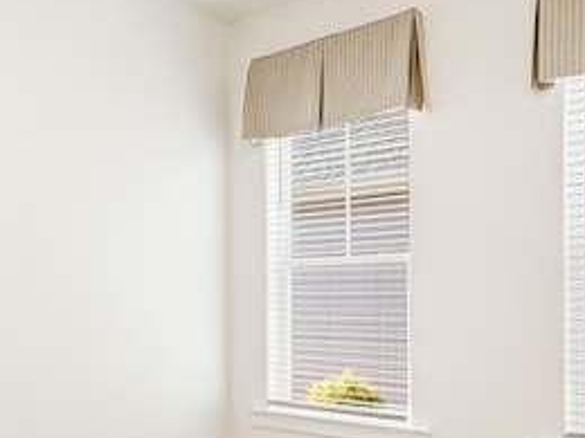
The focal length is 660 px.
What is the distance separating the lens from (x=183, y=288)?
3.89 meters

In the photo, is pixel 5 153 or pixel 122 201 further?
pixel 122 201

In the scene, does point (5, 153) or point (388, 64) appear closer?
point (5, 153)

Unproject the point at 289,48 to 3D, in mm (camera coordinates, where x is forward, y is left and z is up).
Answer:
(4211, 50, 998)

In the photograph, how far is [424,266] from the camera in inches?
141

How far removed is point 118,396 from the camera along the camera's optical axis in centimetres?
336

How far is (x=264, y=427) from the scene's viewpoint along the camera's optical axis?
3979 mm

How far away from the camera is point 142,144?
371 cm

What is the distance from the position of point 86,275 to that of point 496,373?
2083 millimetres

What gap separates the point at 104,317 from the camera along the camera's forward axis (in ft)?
11.0

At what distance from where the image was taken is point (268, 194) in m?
4.19

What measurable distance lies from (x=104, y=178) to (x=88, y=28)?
0.76m

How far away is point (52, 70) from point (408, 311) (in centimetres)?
219

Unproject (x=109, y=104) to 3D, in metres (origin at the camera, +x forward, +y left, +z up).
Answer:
(3.53, 0.98, 0.60)

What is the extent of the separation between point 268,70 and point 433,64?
1009 mm

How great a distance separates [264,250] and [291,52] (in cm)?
117

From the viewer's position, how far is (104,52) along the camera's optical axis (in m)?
3.54

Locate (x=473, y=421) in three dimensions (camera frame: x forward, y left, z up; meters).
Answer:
(3.31, -0.88, -1.01)

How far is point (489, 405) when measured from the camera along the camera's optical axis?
10.8 ft

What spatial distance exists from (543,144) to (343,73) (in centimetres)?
115
